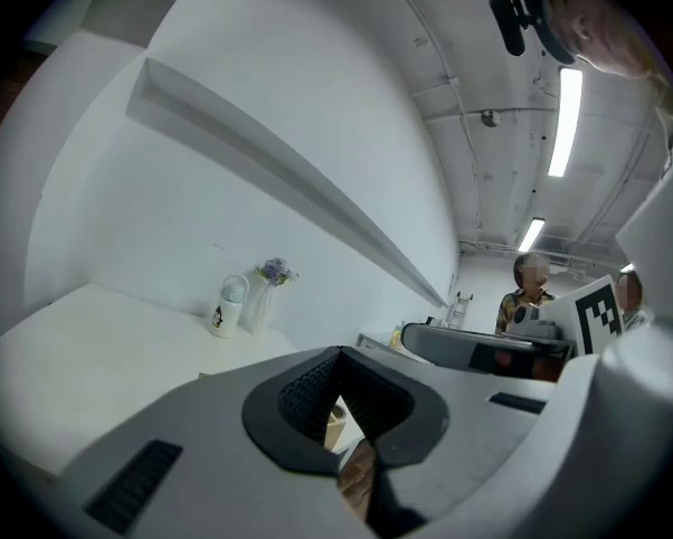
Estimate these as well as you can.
* **point x=411, y=339 camera depth (centimeters):** 13
* **proximity winner point x=471, y=236 vs point x=420, y=138:** point x=420, y=138
* **point x=403, y=220 depth estimate (centimeters):** 123
